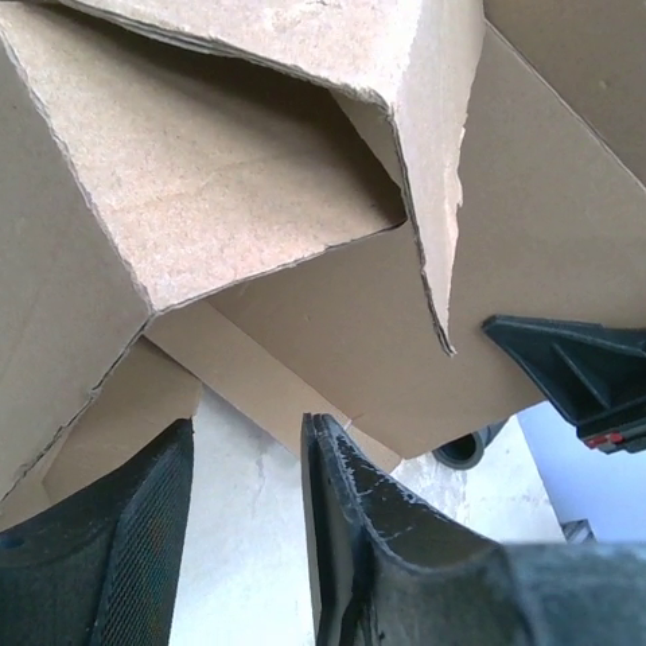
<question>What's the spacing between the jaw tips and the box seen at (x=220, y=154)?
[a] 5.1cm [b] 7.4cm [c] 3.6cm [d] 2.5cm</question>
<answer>[b]</answer>
